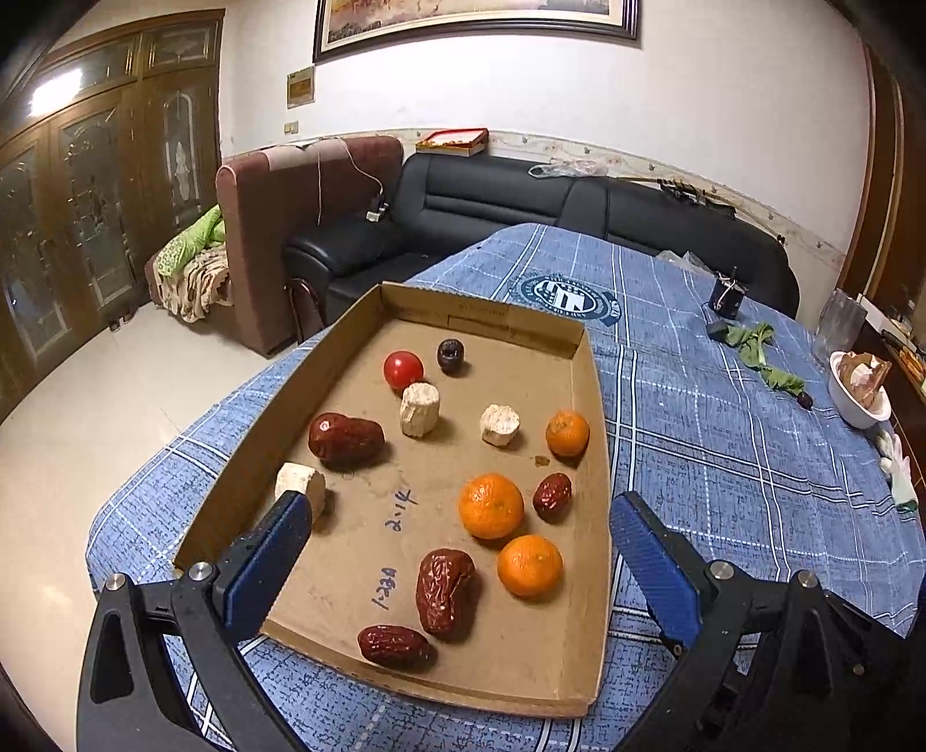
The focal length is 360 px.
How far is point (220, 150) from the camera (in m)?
2.162
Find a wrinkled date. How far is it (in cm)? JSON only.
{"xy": [445, 572], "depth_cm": 15.0}
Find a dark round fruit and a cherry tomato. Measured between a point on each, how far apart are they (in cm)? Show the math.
Dark round fruit: at (451, 348), depth ≈ 28.7 cm
Cherry tomato: at (403, 367), depth ≈ 25.9 cm
Offset in the image plane ≈ 3.8 cm
Depth offset = 28.7 - 25.9 = 2.8 cm
Straight-line distance = √(offset in the image plane² + depth offset²) = √(3.8² + 2.8²) = 4.7 cm
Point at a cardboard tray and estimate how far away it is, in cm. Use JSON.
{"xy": [528, 659], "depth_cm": 13.9}
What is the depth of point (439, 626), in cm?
13.5
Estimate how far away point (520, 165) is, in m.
1.295
